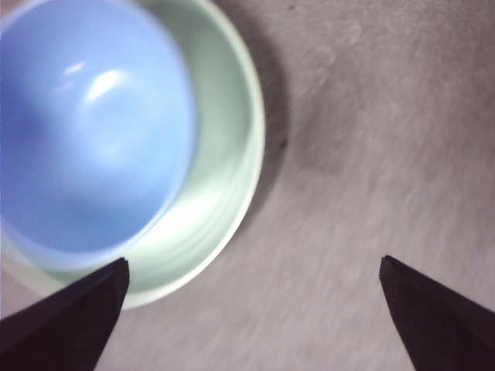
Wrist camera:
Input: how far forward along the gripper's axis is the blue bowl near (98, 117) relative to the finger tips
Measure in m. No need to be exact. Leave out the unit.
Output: 0.14
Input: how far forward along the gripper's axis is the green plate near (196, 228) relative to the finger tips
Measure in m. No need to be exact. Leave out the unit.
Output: 0.10
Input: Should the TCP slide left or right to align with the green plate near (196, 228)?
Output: left
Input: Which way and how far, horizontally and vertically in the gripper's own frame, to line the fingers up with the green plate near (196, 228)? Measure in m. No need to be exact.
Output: 0.04 to the left and 0.04 down
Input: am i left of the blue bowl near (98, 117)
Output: no
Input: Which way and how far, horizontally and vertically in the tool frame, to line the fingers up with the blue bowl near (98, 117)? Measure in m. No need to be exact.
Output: 0.11 to the left and 0.03 up
